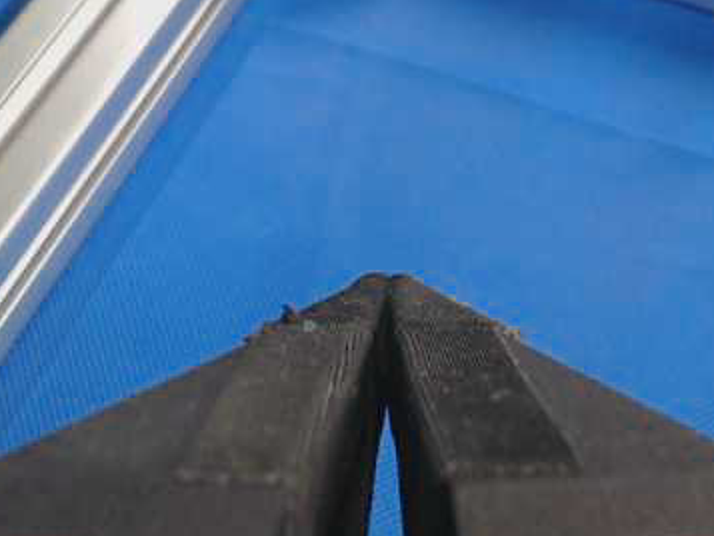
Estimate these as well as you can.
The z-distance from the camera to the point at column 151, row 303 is 257mm.
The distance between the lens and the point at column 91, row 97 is 253mm.
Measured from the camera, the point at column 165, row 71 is 284mm away.
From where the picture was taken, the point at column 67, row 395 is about 243mm away.
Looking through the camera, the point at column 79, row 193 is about 260mm away.
